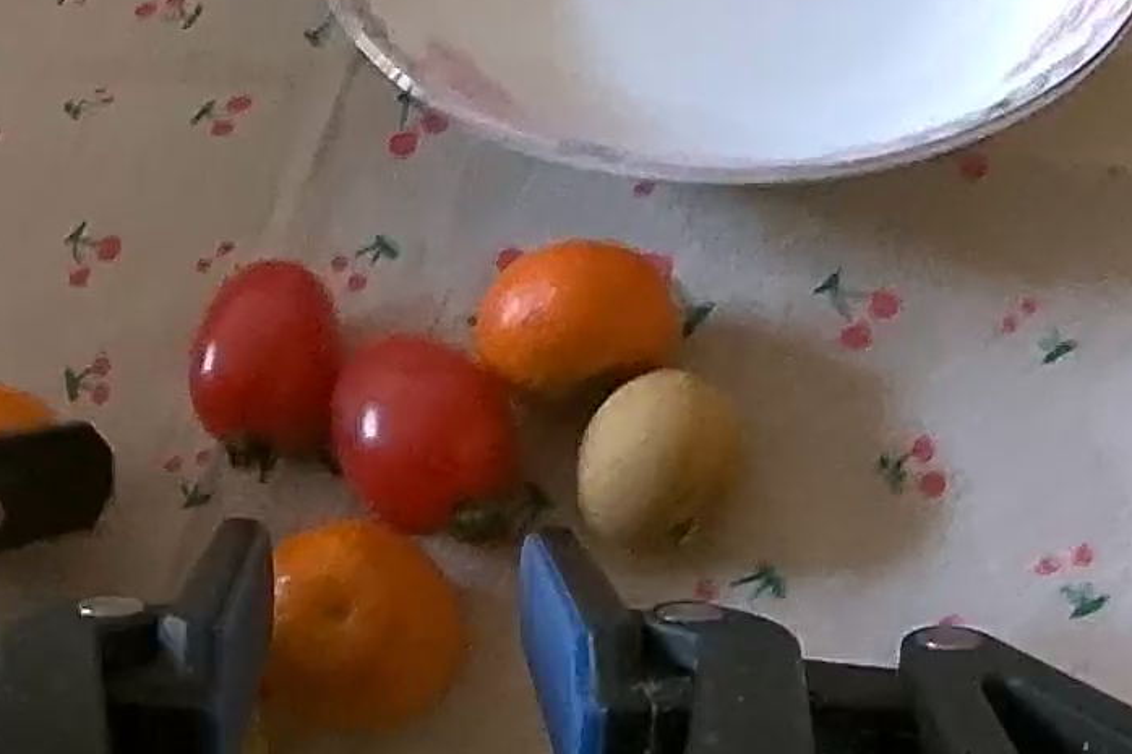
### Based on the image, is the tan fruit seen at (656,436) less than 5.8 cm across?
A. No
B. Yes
B

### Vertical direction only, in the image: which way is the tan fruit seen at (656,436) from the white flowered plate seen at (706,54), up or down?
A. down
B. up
A

